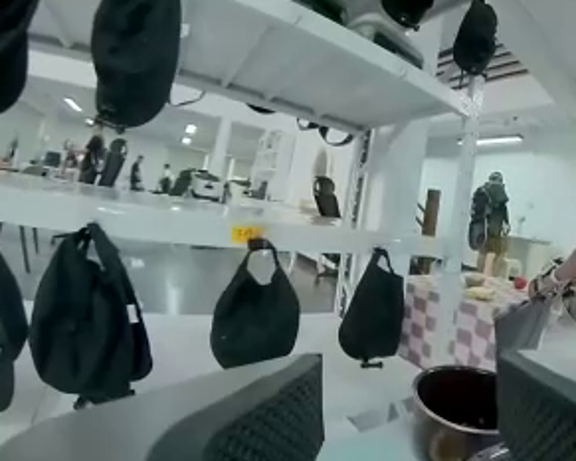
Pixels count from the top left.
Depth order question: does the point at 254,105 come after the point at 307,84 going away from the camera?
Yes.
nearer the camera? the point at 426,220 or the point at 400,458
The point at 400,458.
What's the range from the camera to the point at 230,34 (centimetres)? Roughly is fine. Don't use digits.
Sixty-six centimetres.
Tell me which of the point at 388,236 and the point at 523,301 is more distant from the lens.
The point at 523,301.
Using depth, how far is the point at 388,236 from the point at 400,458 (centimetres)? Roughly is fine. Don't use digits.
Forty-five centimetres.
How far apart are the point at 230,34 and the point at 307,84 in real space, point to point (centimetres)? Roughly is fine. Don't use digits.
Thirty centimetres.
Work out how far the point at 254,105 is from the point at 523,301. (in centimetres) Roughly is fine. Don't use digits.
One hundred forty-six centimetres.
